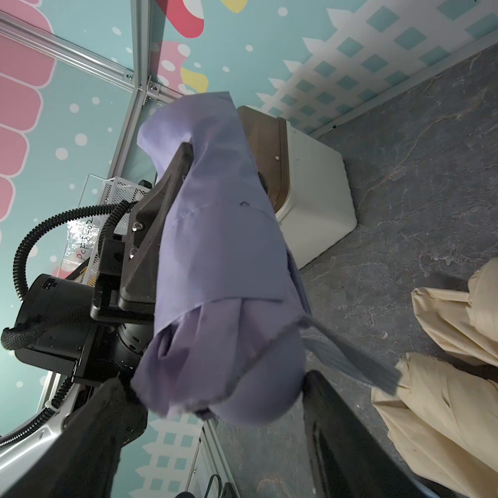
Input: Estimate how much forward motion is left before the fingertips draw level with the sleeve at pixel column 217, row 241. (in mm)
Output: 32 mm
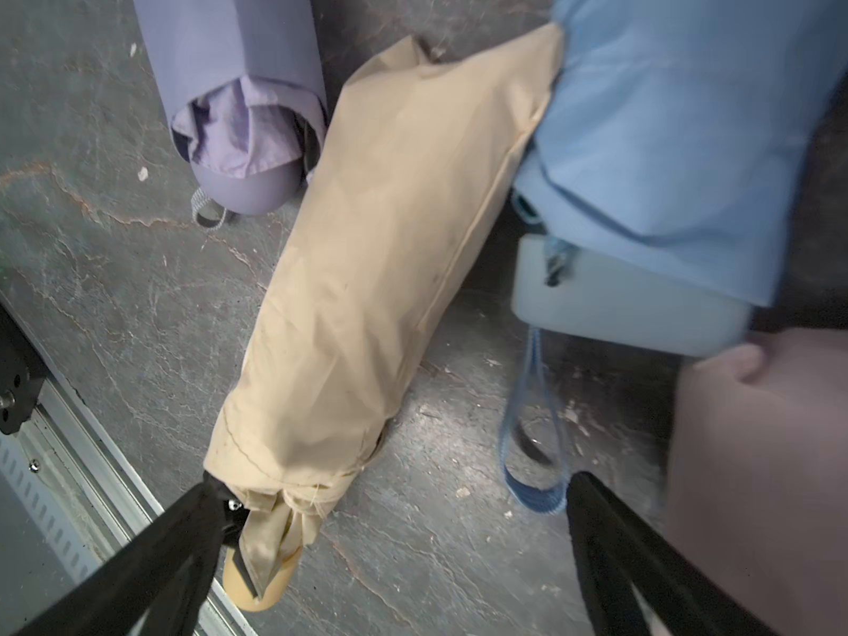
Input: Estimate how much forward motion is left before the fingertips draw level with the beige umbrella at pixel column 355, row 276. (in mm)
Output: 31 mm
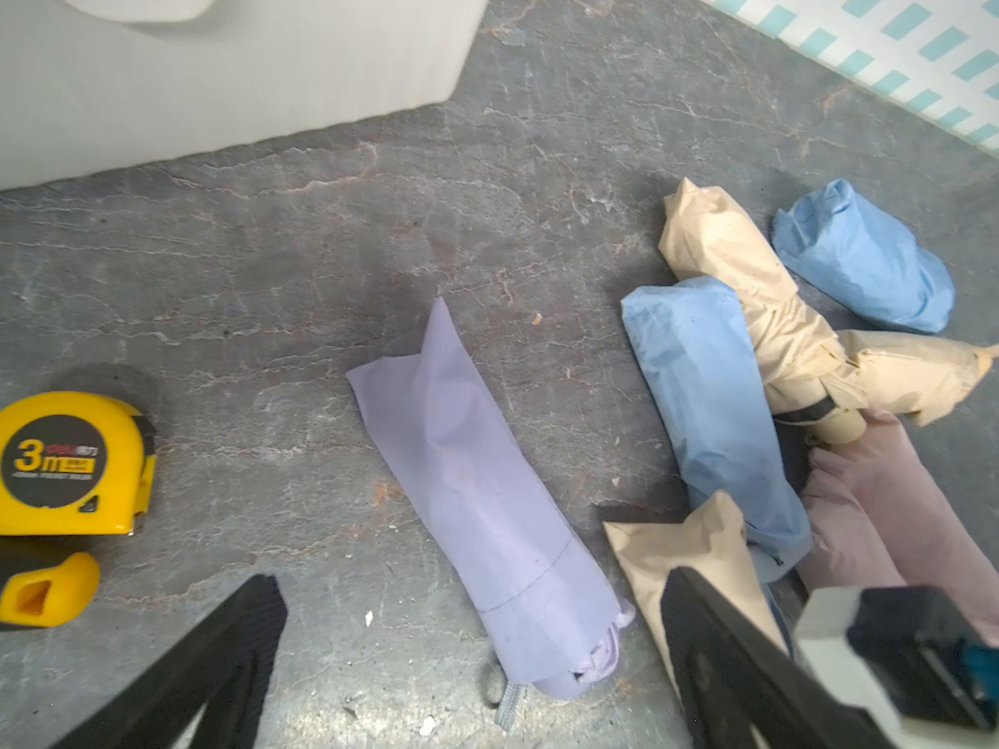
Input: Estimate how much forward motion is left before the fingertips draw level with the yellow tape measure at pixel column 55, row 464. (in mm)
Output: 68 mm
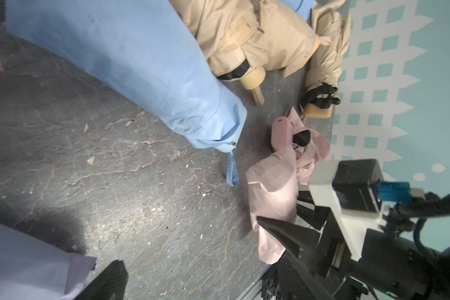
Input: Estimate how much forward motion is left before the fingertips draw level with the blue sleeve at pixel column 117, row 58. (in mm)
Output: 67 mm
